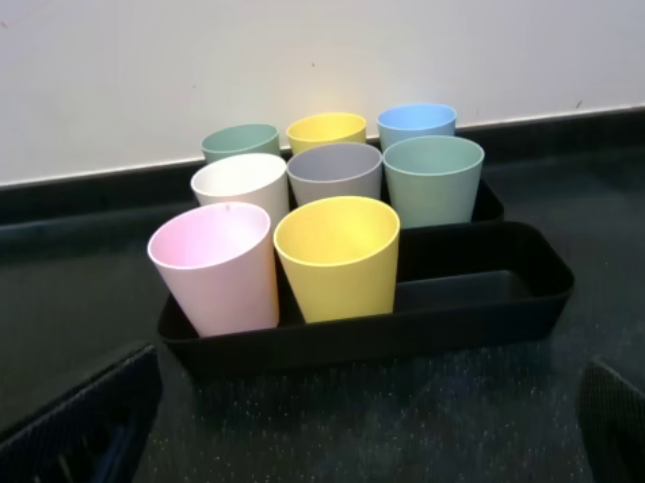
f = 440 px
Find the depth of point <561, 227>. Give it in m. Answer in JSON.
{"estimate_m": 0.385}
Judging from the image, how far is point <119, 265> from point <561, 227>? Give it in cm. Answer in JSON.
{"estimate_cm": 41.6}
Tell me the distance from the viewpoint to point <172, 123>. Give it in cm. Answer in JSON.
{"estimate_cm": 49.3}
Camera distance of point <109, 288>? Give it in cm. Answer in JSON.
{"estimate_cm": 40.4}
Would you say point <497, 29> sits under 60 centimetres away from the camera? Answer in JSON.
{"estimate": true}
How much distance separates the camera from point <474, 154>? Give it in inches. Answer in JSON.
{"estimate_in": 13.4}
